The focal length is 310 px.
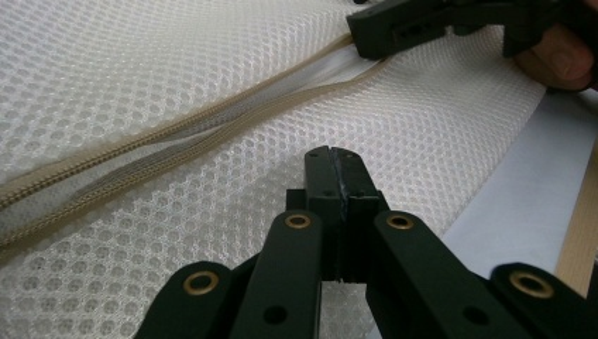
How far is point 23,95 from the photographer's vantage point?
10.4 centimetres

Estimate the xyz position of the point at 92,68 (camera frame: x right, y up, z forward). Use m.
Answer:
(-0.080, 0.039, 0.117)

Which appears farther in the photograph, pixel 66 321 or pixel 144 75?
pixel 144 75

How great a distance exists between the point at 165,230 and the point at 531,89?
21.0 cm

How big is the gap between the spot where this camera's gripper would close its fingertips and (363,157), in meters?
0.026

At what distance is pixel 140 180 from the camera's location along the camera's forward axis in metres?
0.104

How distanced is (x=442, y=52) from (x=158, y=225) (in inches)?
6.62

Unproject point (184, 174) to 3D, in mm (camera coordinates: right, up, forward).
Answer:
(-41, -2, 109)

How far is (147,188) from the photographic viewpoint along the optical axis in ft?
0.342

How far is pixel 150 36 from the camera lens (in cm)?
13.3

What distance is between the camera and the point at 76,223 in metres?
0.095

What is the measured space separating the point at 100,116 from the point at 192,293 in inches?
3.20

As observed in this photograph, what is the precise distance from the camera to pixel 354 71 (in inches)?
6.01

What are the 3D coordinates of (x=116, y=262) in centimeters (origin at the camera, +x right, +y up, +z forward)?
(-5.7, -2.9, 9.5)

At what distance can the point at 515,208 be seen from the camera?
13.9 centimetres

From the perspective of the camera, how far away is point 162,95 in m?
0.115

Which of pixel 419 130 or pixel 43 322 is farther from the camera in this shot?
pixel 419 130

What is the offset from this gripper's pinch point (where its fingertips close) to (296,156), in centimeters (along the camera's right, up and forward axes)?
(-1.1, 0.7, 0.0)

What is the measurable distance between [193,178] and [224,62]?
51 mm

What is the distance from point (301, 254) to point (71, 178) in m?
0.081

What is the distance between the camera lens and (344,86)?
14.7 centimetres

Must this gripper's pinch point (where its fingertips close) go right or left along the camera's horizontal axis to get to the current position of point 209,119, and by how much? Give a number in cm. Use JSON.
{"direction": "left", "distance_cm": 4.4}

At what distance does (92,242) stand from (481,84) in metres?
0.199

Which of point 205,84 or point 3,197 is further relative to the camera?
point 205,84

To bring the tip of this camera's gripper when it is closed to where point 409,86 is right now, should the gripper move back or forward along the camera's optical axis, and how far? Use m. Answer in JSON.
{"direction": "forward", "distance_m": 0.047}
